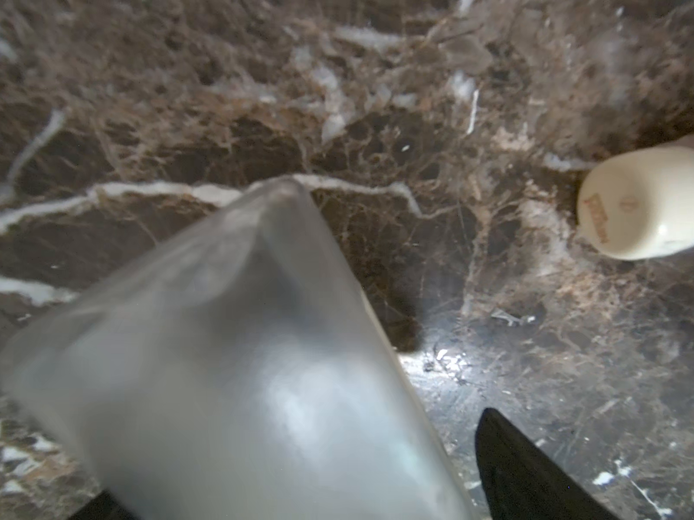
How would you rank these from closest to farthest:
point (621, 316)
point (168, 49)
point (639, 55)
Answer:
point (168, 49)
point (639, 55)
point (621, 316)

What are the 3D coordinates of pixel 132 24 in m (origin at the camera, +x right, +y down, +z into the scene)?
(-0.058, -0.059, 0.078)

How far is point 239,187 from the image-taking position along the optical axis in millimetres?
91

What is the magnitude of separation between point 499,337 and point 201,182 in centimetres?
12.4

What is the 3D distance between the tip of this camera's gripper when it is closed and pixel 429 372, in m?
0.044

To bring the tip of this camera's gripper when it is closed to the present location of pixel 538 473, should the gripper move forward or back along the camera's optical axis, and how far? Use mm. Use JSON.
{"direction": "back", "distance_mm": 28}

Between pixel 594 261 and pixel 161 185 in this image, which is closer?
pixel 161 185

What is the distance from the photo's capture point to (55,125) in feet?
0.262

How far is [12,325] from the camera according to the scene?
90mm

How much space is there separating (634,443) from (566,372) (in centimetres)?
6.6

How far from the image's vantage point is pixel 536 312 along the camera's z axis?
12.1 cm

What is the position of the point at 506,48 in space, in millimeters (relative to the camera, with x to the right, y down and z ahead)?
(52, -64, 95)

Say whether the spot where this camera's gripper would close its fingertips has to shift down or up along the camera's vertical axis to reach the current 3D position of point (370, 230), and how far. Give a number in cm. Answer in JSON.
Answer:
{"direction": "up", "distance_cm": 6.1}

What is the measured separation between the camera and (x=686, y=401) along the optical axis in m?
0.148

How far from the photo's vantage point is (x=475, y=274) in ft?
0.367

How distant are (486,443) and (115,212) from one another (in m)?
0.130

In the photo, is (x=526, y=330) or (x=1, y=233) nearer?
(x=1, y=233)

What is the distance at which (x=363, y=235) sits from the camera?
101 millimetres

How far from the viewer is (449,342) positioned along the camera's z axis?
117mm

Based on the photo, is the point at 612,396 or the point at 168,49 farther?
the point at 612,396

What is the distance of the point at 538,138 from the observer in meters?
0.103

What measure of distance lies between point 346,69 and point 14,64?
0.089m

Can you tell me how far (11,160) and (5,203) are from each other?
0.039ft

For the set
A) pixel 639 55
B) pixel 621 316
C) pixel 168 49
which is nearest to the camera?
pixel 168 49

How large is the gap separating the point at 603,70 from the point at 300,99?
10.5cm

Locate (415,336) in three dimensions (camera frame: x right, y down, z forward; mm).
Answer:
(27, 28, 114)

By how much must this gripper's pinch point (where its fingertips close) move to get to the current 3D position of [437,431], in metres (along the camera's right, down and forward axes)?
(0.041, 0.019, 0.032)
